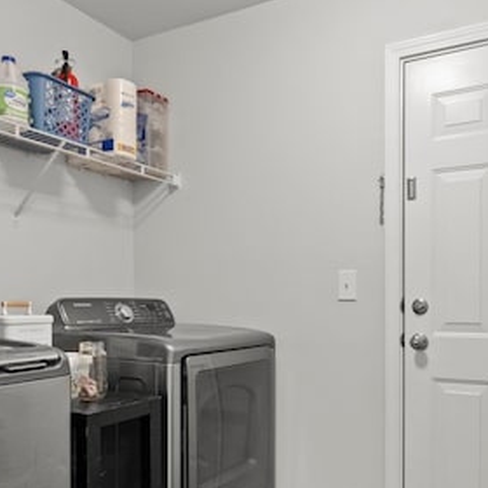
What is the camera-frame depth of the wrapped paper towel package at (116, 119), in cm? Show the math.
Opposite edges: (115, 77), (115, 155)
Physical size across the view ≈ 33.0 cm
Apparent size = 155 - 77 = 78 px
Focal length ≈ 540 px
Depth = focal length × physical size / apparent size = 540 × 33.0 / 78 = 228.5 cm
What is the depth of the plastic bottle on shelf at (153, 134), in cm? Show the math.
Opposite edges: (153, 90), (153, 168)
Physical size across the view ≈ 37.4 cm
Apparent size = 168 - 90 = 78 px
Depth = focal length × physical size / apparent size = 540 × 37.4 / 78 = 258.9 cm
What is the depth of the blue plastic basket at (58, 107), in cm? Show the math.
Opposite edges: (24, 73), (88, 142)
Physical size across the view ≈ 36.2 cm
Apparent size = √((88 - 24)² + (142 - 73)²) = 94 px
Depth = focal length × physical size / apparent size = 540 × 36.2 / 94 = 208.0 cm
